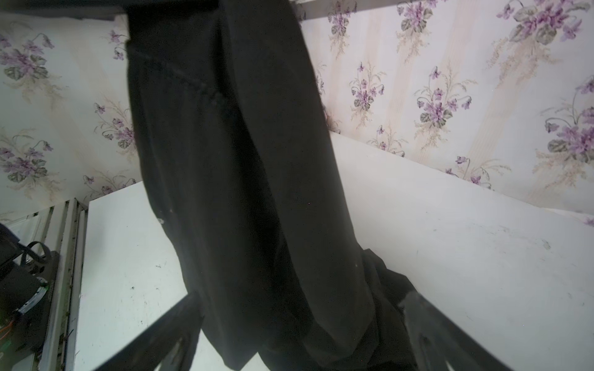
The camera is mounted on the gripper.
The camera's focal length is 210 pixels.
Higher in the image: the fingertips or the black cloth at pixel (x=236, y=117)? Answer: the black cloth at pixel (x=236, y=117)
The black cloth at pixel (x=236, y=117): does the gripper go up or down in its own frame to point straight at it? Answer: up
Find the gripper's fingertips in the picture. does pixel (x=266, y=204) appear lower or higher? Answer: higher
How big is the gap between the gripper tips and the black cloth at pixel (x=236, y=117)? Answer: 0.083 meters
